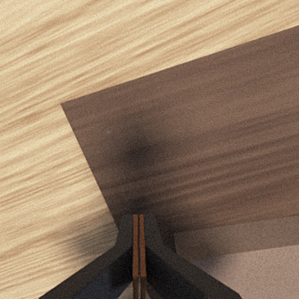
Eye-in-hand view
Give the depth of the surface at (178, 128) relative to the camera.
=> 4.8 in.
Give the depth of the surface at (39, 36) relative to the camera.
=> 4.1 in.
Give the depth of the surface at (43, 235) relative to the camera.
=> 5.9 in.
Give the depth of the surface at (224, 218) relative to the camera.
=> 5.8 in.
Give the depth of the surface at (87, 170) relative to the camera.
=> 5.2 in.
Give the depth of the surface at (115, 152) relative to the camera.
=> 5.0 in.
